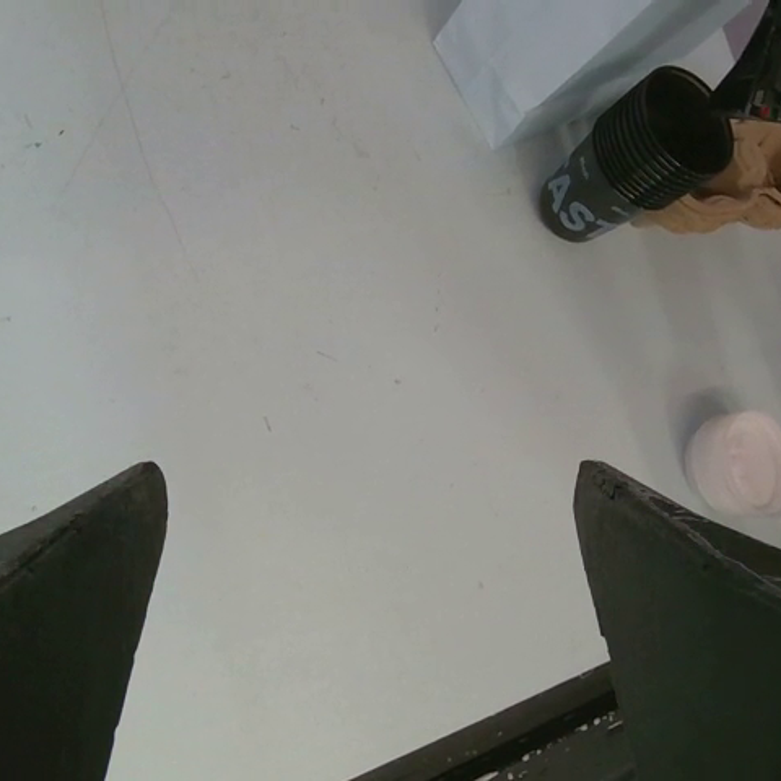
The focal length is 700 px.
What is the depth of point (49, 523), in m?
0.11
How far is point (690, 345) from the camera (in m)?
0.65
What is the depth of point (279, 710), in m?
0.44
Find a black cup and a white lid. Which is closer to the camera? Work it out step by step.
Black cup: pixel (653, 150), depth: about 49.6 cm
White lid: pixel (739, 459), depth: about 59.5 cm
Comparison: 49.6 < 59.5
Closer to the camera: black cup
